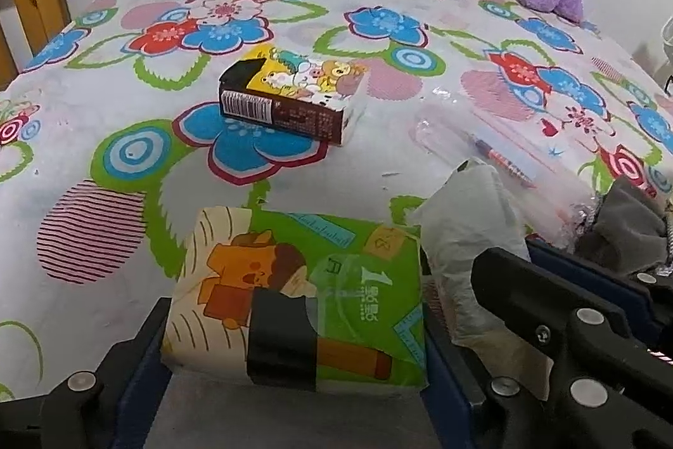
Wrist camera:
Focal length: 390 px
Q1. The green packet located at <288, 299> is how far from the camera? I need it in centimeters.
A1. 10.3 centimeters

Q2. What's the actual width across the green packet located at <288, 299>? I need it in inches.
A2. 2.7 inches

